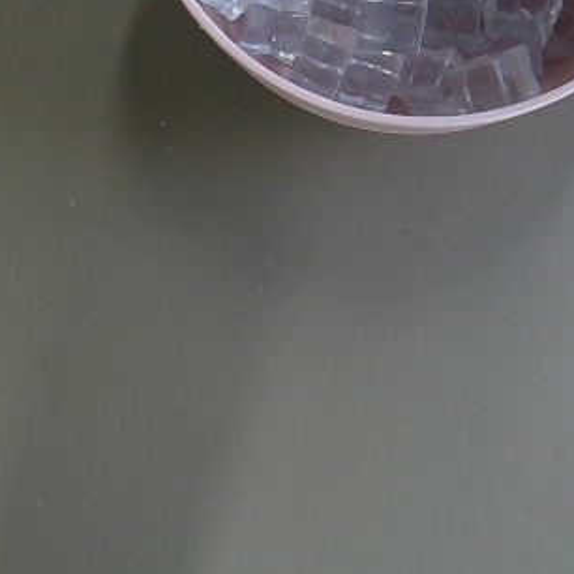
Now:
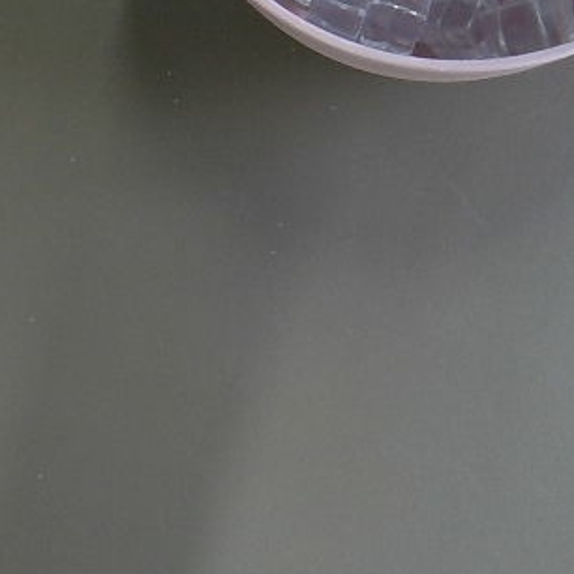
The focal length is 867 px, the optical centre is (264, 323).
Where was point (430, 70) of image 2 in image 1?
[404, 125]
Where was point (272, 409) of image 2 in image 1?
[260, 437]
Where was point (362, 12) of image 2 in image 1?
[341, 70]
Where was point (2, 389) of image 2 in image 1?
[5, 419]
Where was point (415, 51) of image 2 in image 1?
[389, 106]
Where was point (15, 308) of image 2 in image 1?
[18, 343]
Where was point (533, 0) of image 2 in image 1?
[495, 61]
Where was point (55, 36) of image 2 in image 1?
[57, 90]
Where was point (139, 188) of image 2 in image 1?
[135, 230]
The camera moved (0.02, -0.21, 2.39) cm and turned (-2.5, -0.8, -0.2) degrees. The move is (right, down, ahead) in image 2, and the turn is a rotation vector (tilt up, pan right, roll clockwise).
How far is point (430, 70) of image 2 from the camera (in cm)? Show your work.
Same point in image 1: (404, 125)
Lens distortion: small
With the camera's turn undone = (404, 125) rotated by (2.5, 0.8, 0.2) degrees = (419, 85)
Disparity in y = 85 − 70 = 15 px
Pixels from centre = 85 − 323 = -238 px
Depth = (focal length × move down − pixels from centre × move ahead) ÷ disparity = (867 × (-0.21) − (-238) × 2.39) ÷ 15 = (-182.07 − (-568.82)) ÷ 15 = 386.75 ÷ 15 = 25.8 cm
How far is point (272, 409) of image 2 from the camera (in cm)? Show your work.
Same point in image 1: (260, 437)
Lens distortion: small
With the camera's turn undone = (260, 437) rotated by (2.5, 0.8, 0.2) degrees = (272, 399)
Disparity in y = 399 − 409 = -10 px
Pixels from centre = 399 − 323 = 76 px
Depth = (focal length × move down − pixels from centre × move ahead) ÷ disparity = (867 × (-0.21) − 76 × 2.39) ÷ (-10) = (-182.07 − 181.64) ÷ (-10) = -363.71 ÷ (-10) = 36.4 cm
